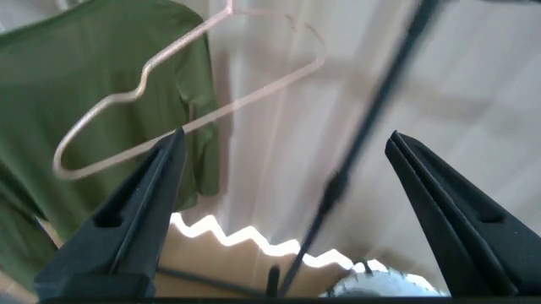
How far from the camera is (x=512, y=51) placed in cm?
53.1

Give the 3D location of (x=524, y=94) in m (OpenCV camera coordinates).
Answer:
(0.565, -0.133, 0.599)

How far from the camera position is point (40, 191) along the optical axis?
1.503 ft

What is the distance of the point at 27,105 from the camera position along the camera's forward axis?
38.8 centimetres

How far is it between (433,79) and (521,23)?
0.536 feet

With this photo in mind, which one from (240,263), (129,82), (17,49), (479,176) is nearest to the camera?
(17,49)

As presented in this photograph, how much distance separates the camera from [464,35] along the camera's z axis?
0.520 metres

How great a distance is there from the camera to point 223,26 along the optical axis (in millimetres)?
549

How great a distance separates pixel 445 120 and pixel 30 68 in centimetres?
82.3

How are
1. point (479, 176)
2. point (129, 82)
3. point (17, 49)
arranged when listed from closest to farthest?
point (17, 49)
point (129, 82)
point (479, 176)

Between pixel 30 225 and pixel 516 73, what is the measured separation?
99.8cm

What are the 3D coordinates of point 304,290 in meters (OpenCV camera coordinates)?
(0.143, 0.562, 1.114)

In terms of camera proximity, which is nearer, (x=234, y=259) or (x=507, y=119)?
(x=507, y=119)

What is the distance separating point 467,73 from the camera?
0.577 m

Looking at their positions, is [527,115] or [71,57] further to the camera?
[527,115]

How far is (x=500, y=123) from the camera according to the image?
663mm

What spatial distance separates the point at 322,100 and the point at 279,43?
6.86 inches

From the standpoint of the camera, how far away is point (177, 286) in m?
1.015

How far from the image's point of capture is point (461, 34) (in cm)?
51.8

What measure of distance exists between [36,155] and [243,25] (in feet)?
1.405

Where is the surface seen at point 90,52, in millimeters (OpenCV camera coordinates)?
(-279, -158, 419)

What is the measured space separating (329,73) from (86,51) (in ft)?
1.494
